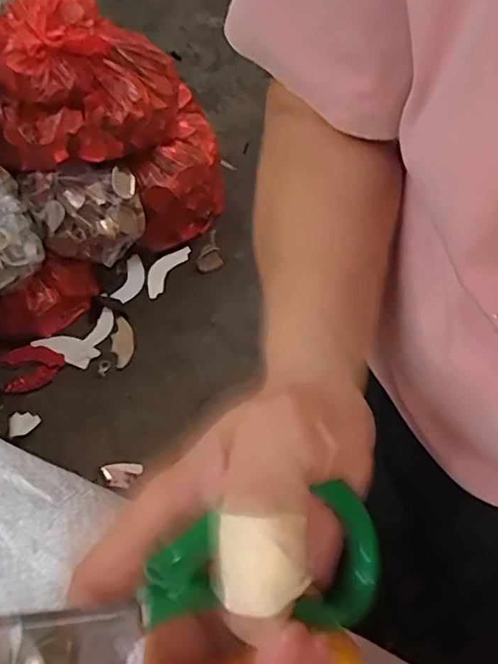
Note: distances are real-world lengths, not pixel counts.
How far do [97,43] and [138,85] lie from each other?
0.131 m

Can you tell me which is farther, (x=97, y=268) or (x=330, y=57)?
(x=97, y=268)

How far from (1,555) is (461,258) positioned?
215mm

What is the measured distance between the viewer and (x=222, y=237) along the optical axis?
1193 mm

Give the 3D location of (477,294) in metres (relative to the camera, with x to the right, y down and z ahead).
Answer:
(0.089, -0.014, 0.222)

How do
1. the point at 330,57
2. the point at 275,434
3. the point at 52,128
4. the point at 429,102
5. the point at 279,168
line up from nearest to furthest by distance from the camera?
the point at 275,434 < the point at 429,102 < the point at 330,57 < the point at 279,168 < the point at 52,128

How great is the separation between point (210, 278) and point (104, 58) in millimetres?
423

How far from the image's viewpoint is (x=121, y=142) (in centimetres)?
99.6

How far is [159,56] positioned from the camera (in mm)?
1089

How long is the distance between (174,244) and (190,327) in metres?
0.182

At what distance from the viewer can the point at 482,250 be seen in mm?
214

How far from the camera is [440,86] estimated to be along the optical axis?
0.211 meters

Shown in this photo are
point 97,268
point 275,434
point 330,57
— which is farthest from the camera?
point 97,268

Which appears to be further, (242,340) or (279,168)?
(242,340)

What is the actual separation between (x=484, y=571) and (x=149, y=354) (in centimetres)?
81.9

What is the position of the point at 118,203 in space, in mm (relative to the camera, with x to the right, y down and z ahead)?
(-230, -223, 1008)

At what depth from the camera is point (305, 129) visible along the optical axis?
0.292 metres

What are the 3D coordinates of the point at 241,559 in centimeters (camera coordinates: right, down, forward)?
(-0.2, 5.7, 13.8)

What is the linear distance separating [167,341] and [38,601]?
874 millimetres

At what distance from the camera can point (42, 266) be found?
1.023m

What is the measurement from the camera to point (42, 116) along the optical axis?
0.913 metres

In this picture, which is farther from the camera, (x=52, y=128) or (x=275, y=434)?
(x=52, y=128)

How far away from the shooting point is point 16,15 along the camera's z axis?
89.0 centimetres
